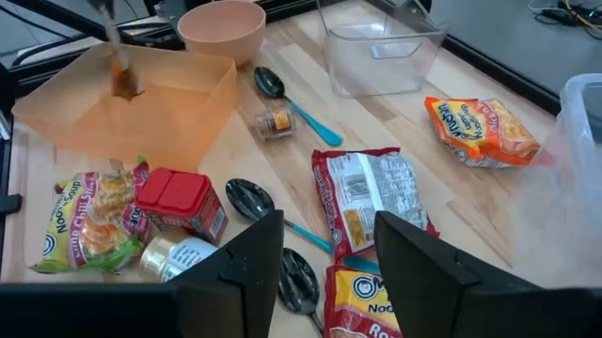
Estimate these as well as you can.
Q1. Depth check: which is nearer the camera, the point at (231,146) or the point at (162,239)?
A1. point at (162,239)

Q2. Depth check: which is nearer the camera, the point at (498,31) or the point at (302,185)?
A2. point at (302,185)

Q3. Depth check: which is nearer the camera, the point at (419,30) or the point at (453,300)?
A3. point at (453,300)

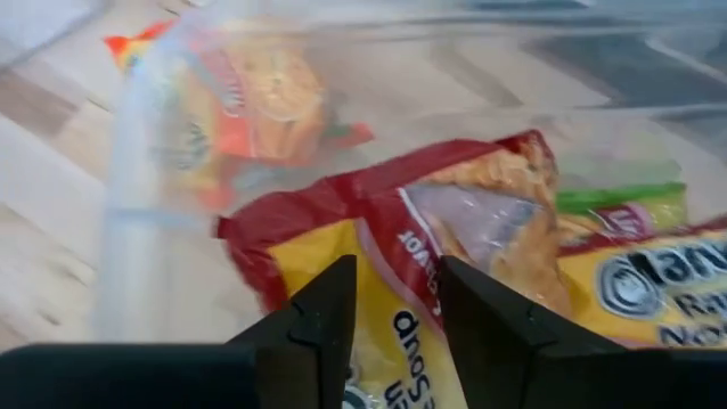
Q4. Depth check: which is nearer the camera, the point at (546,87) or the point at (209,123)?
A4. point at (209,123)

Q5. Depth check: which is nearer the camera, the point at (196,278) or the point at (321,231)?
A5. point at (321,231)

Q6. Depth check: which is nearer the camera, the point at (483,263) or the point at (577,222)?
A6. point at (483,263)

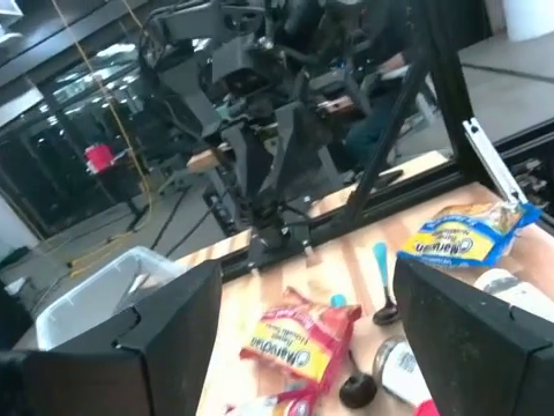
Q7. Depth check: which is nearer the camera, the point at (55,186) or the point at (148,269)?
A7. point at (148,269)

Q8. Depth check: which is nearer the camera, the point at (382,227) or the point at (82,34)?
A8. point at (382,227)

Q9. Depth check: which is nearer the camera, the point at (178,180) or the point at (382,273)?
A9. point at (382,273)

